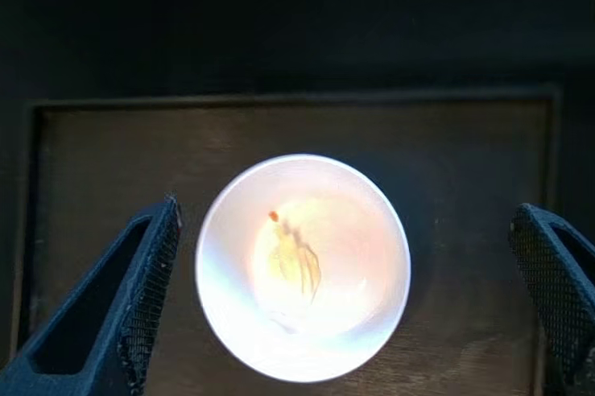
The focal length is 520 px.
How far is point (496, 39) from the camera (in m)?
0.309
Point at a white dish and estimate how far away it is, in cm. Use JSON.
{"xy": [303, 320], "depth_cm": 32.0}
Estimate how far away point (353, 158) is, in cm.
32.4
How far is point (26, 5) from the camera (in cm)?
43.3
